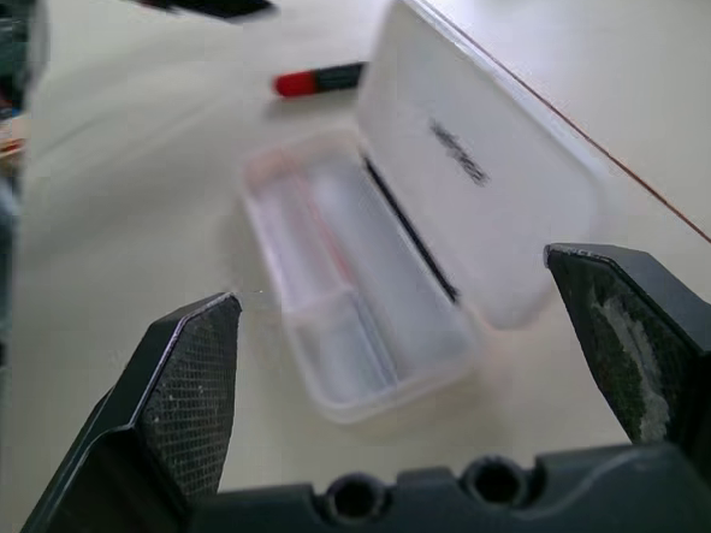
Q: Distance, pixel (618, 166) to pixel (41, 39)? I need it in centimetres. Answer in JSON.
A: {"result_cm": 53.9}
Q: Compared with pixel (214, 224), is pixel (572, 193) farther from the camera? Answer in JSON.
A: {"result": false}
Q: What distance is pixel (297, 309) from the camera at? I need it in centimetres. Answer in JSON.
A: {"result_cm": 25.4}
